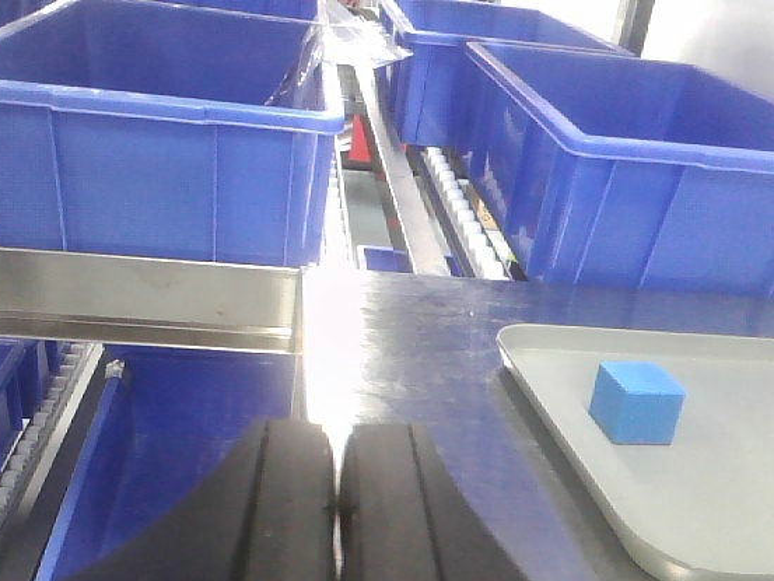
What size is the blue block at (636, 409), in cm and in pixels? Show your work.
Physical size ≈ 4.8 cm
Endpoints: (636, 361), (636, 444)
Size in pixels = 444 − 361 = 83 px
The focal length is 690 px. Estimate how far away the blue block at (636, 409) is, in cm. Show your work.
Distance = focal length × physical size ÷ size in pixels = 690 × 4.8 ÷ 83 = 39.9 cm
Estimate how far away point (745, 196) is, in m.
0.621
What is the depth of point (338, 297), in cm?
55.5
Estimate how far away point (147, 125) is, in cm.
56.3
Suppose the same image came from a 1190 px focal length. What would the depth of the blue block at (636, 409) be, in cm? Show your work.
Distance = focal length × physical size ÷ size in pixels = 1190 × 4.8 ÷ 83 = 68.8 cm
